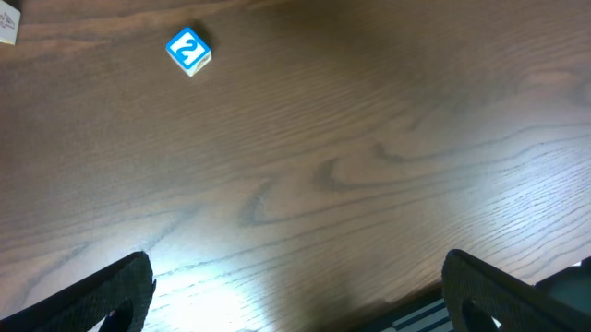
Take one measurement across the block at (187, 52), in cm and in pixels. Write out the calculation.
True size ≈ 3.2 cm
Edge pixels: (176, 63), (201, 40)
Size in pixels = √((201 - 176)² + (63 - 40)²) = 34 px
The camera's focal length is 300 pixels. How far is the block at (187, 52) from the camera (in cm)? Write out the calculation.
Depth = focal length · true size / size in pixels = 300 · 3.2 / 34 = 28.2 cm
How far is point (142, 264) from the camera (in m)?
0.09
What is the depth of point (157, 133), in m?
0.30
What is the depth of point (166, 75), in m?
0.30
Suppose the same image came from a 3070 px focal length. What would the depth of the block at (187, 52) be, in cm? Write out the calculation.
Depth = focal length · true size / size in pixels = 3070 · 3.2 / 34 = 288.9 cm
